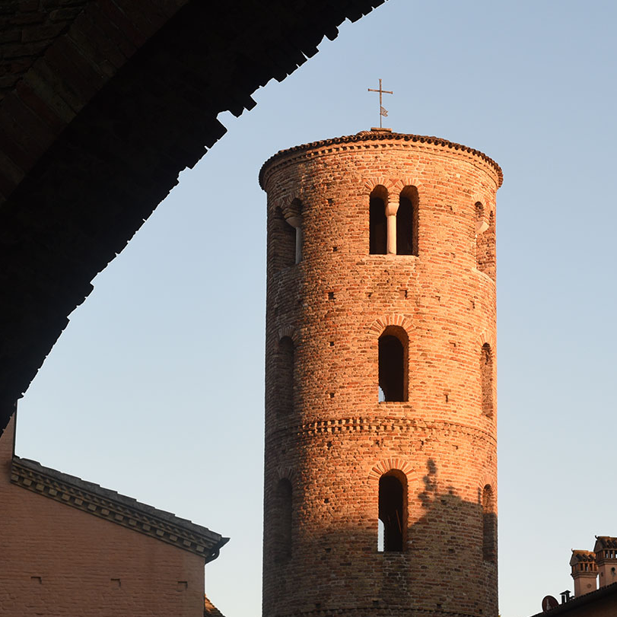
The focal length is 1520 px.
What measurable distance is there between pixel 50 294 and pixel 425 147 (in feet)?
76.5

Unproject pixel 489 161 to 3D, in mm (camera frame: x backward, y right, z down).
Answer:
(-29696, 3547, -2875)

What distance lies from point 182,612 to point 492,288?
9663 millimetres

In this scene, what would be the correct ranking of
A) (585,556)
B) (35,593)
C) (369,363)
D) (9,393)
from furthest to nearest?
(585,556) > (369,363) > (35,593) > (9,393)

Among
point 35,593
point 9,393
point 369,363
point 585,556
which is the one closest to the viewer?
point 9,393

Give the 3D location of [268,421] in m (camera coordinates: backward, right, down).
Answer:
(-28.85, -0.76, 2.14)

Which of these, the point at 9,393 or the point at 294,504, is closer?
the point at 9,393

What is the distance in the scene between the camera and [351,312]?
2793 cm

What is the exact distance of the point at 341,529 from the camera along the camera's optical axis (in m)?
27.1

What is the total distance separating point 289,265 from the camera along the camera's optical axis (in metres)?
29.1

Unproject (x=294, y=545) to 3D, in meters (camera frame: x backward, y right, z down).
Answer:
(-27.63, -0.24, 4.28)

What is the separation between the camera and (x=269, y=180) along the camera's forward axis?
29.8m

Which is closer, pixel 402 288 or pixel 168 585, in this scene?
pixel 168 585

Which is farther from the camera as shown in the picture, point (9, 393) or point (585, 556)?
point (585, 556)

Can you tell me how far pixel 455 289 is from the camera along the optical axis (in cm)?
2837

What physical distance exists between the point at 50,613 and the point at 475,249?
10.9 metres

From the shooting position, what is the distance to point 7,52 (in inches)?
209

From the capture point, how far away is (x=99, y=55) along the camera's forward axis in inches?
206

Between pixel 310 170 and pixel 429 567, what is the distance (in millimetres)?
7758

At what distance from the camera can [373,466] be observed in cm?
2736

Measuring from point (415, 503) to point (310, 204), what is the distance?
5.94m

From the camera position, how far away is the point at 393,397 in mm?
29048

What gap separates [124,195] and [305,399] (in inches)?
877
